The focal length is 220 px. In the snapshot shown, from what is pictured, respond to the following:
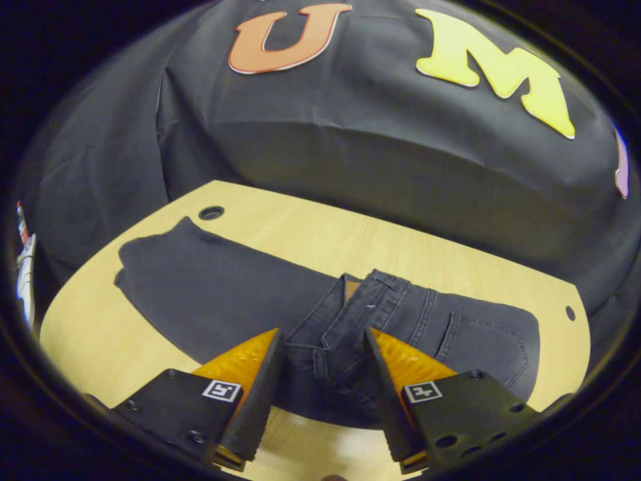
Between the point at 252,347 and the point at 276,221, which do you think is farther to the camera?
the point at 276,221

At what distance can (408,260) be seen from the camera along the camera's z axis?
0.33 metres

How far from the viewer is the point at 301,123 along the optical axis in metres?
0.37

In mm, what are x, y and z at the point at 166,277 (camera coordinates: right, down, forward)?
(-206, 54, 229)

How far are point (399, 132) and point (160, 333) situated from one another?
0.49 meters

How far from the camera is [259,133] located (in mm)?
417

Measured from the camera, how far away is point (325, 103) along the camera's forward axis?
0.34 meters

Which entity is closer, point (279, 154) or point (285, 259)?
point (285, 259)

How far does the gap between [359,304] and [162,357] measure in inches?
8.88

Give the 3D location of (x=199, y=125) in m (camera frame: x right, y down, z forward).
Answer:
(-0.331, -0.356, 0.439)

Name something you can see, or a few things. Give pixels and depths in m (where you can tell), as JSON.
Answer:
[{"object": "cuffs", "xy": [141, 264]}, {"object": "back pocket", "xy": [485, 341], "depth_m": 0.149}, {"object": "wooden table", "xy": [465, 274], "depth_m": 0.304}]

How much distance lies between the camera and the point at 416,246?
359 millimetres

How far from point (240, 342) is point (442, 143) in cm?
43.8

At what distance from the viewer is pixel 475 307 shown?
0.19m

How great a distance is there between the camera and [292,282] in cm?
25.0

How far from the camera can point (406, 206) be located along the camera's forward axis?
0.40m

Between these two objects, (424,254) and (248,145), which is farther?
(248,145)

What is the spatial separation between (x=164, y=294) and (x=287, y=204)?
0.31m
